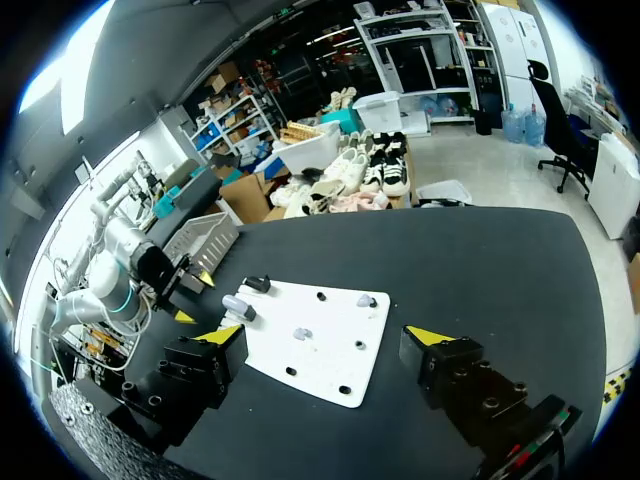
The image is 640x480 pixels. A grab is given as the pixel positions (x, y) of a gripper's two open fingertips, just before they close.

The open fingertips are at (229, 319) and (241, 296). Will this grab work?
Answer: Yes

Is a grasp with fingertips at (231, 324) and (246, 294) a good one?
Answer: Yes

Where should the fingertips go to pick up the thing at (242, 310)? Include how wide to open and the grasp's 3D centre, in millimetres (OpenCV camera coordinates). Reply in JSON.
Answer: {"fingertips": [[237, 321], [249, 300]], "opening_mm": 47, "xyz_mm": [-143, 106, 343]}

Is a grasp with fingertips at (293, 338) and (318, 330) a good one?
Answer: Yes

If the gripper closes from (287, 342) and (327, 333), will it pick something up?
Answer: Yes

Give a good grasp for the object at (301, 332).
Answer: [[294, 341], [318, 334]]

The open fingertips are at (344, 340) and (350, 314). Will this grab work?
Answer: No

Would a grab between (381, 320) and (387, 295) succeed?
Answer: No

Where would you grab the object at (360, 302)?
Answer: [[365, 318], [370, 293]]

